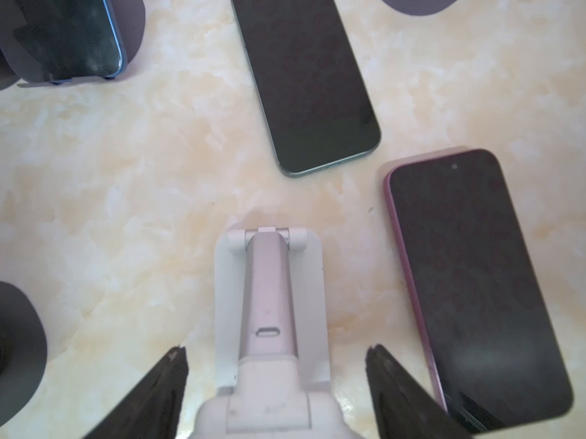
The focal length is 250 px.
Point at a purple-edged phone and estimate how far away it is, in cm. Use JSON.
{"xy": [477, 284], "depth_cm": 14.3}
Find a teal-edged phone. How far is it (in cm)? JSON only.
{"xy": [310, 83], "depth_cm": 16.9}
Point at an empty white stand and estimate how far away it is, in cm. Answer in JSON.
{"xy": [269, 296], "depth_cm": 10.1}
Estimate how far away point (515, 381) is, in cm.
13.5
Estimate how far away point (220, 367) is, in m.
0.148
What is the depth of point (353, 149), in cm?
16.0
